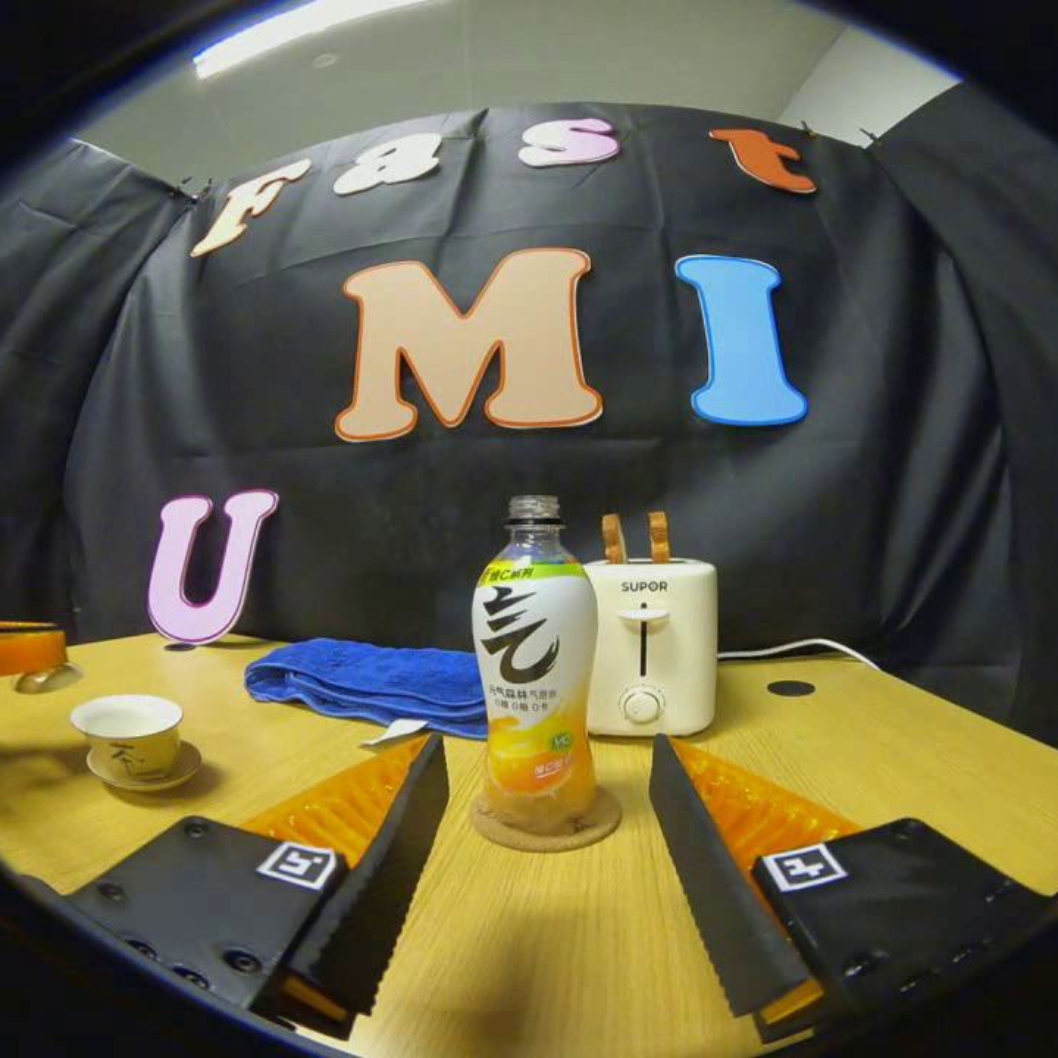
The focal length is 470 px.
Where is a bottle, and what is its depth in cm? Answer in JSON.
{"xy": [537, 614], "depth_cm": 20.9}
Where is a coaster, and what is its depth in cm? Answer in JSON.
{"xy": [595, 825], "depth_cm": 24.3}
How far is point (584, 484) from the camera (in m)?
0.655
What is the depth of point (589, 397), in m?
0.631
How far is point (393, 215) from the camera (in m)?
0.632
